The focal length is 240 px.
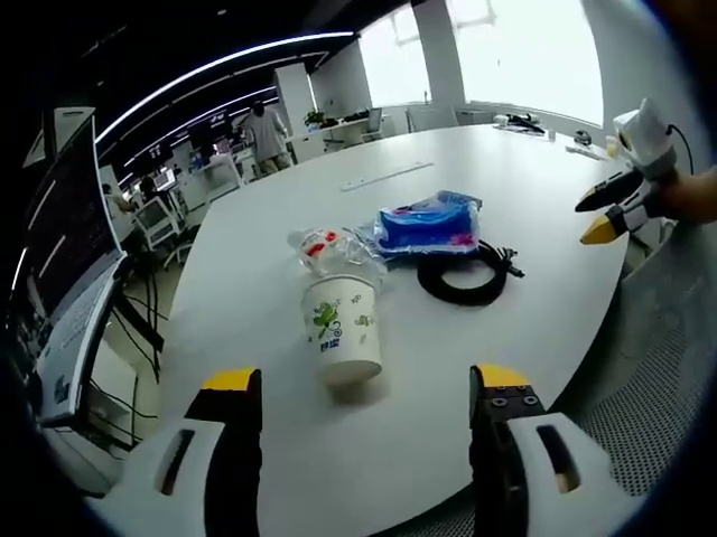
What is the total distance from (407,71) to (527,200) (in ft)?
12.79

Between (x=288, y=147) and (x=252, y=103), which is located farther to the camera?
(x=288, y=147)

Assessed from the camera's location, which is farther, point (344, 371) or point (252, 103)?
point (252, 103)

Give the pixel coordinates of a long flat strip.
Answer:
[387,178]

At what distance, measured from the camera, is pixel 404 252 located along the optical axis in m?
0.30

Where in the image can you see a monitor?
(67,212)

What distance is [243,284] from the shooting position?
345 millimetres

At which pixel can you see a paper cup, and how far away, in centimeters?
(342, 328), 17.6 centimeters

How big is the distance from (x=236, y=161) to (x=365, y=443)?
3.15 m

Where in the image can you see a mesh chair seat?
(661,380)

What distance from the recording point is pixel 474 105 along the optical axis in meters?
2.23

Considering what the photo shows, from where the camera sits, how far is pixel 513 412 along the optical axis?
6.0 centimetres

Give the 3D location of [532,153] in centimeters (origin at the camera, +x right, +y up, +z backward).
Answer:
(64.9, 43.8, -67.0)

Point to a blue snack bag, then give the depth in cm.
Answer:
[427, 222], 30.3 cm

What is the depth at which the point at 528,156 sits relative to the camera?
2.119ft

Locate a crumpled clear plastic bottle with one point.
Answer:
(324,246)

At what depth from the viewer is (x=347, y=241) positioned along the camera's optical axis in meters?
0.29

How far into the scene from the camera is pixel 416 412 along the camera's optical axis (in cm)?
16.3

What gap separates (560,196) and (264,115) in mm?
2830

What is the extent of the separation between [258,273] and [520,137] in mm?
1391

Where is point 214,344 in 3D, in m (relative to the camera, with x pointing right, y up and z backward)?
(-0.201, -0.103, -0.255)

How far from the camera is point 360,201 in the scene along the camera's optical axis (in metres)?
0.50

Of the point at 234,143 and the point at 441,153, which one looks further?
the point at 234,143
